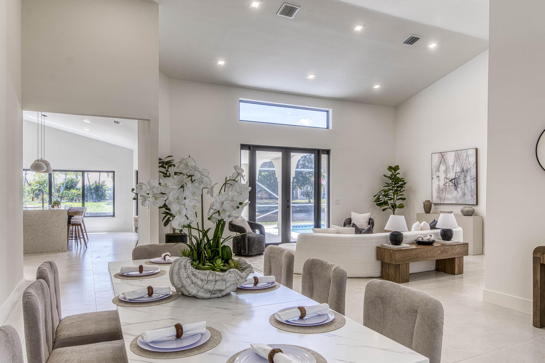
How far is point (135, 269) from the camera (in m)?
2.800
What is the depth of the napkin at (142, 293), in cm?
218.4
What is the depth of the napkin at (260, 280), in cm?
247.7
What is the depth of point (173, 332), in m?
1.559
